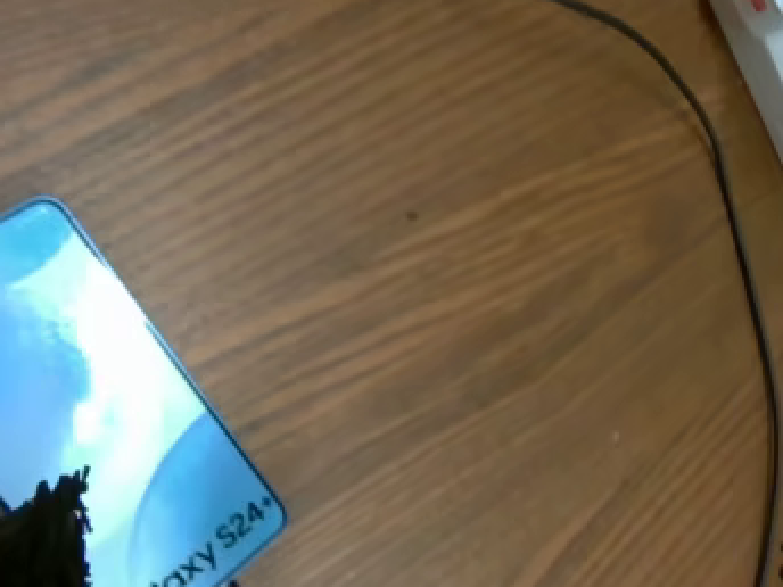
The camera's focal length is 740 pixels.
### How far would my fingertips travel in a straight line to get to the phone at (10,331), in cm? Answer in JSON.
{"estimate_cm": 22}

